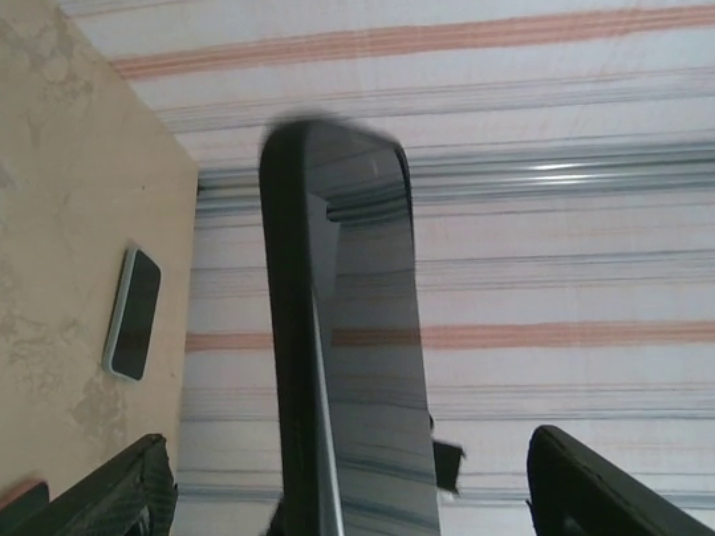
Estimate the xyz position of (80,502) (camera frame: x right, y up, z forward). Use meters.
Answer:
(-0.037, -0.032, 0.068)

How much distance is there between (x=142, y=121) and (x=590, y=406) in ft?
2.36

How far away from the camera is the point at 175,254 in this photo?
28.57 inches

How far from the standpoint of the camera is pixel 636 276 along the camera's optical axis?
2.558 feet

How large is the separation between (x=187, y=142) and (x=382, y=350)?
69.6cm

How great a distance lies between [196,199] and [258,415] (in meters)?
0.37

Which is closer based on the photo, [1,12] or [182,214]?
[1,12]

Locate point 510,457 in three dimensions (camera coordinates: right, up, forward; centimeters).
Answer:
(21.5, -26.7, 73.1)

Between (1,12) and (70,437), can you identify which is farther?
(70,437)

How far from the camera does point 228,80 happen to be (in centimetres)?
61.7

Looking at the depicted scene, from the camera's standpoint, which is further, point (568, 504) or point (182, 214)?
point (182, 214)

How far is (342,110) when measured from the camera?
0.68 metres

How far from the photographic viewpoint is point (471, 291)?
2.614 feet

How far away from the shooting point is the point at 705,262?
0.78 metres

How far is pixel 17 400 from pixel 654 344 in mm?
787

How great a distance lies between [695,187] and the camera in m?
0.81

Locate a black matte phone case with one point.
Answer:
(287, 361)

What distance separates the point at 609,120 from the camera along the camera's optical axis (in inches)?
27.87
